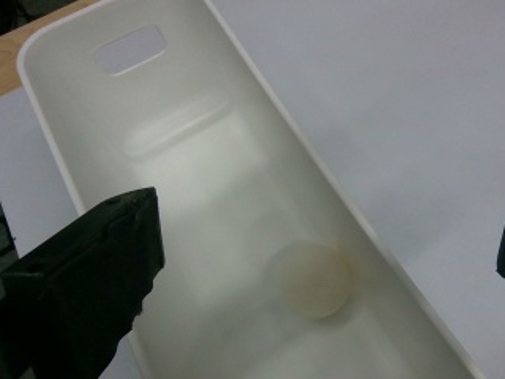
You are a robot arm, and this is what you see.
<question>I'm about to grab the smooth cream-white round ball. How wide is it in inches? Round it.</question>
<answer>2 inches</answer>
